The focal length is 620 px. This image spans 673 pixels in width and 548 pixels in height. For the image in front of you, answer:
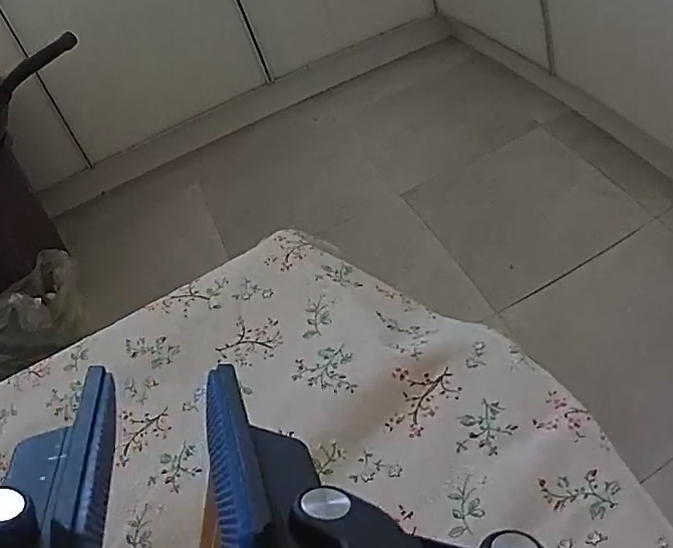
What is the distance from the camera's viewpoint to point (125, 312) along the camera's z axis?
0.976 metres

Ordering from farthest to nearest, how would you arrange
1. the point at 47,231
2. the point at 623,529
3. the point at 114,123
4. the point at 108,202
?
1. the point at 108,202
2. the point at 114,123
3. the point at 47,231
4. the point at 623,529

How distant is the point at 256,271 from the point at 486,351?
0.218 meters

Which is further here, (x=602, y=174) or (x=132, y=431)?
(x=602, y=174)

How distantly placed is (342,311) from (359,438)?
0.114 metres

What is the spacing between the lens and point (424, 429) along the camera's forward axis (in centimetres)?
41.4

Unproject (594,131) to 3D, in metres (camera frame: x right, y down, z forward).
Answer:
(0.461, -0.230, 0.993)

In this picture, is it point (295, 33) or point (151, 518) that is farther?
point (295, 33)

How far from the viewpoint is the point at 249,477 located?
0.089 m

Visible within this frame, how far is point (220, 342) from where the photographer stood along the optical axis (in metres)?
0.501

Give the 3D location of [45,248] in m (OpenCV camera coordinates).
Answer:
(-0.503, -0.042, 0.992)

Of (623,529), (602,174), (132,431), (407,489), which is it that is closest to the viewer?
(623,529)

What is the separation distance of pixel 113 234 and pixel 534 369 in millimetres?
928

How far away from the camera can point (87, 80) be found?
1.054m

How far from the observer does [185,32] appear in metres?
1.077

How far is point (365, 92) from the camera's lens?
126.1 cm

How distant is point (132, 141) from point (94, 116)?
9.7 centimetres

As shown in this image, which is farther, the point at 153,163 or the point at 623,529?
the point at 153,163

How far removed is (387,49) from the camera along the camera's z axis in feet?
4.187

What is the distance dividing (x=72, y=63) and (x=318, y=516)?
3.720 feet

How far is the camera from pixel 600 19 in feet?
2.570

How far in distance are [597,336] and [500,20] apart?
2.014 feet

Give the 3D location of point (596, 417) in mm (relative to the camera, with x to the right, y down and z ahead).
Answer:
(308, 162, 658)
